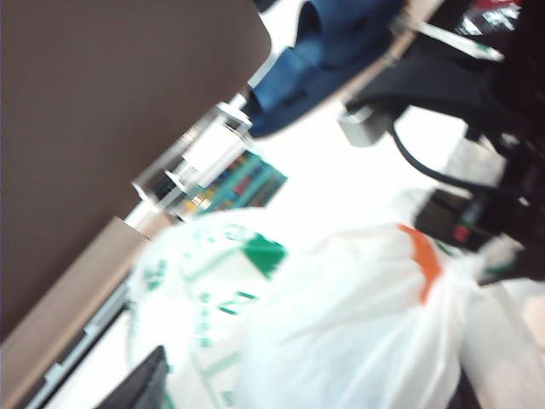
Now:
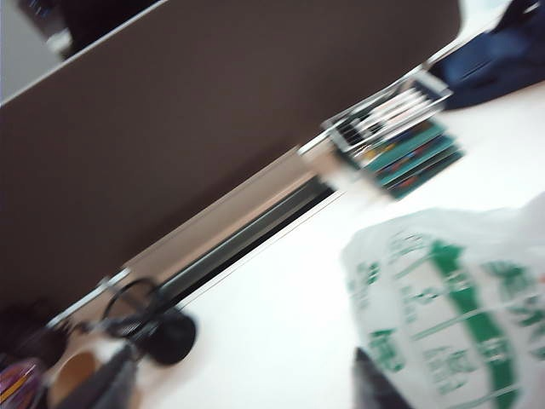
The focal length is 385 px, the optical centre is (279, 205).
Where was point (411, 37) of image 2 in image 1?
[219, 68]
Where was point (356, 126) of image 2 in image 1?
[168, 178]
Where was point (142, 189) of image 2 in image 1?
out of view
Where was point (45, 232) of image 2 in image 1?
out of view
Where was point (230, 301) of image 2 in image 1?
out of view
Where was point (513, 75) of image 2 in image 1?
[319, 84]
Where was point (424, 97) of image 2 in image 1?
[233, 129]
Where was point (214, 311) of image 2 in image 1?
out of view
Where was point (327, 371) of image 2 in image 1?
out of view
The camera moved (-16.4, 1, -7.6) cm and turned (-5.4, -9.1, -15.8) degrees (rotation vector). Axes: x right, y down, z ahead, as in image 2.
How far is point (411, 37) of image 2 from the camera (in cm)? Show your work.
Same point in image 1: (219, 68)
Lens distortion: small
Without the rotation = (219, 68) rotated by (5.4, 9.1, 15.8) degrees = (325, 23)
Shift in x = 325 − 411 = -86 px
Pixels from centre = 325 − 279 = 46 px
Depth = (focal length × move right − pixels from centre × move ahead) ÷ shift = (385 × (-16.4) − 46 × (-7.6)) ÷ (-86) = (-6314 − (-349.6)) ÷ (-86) = -5964.4 ÷ (-86) = 69.4 cm
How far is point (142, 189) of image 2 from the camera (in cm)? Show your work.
Same point in image 1: out of view, so can't triangulate
Depth ≈ 63.0 cm
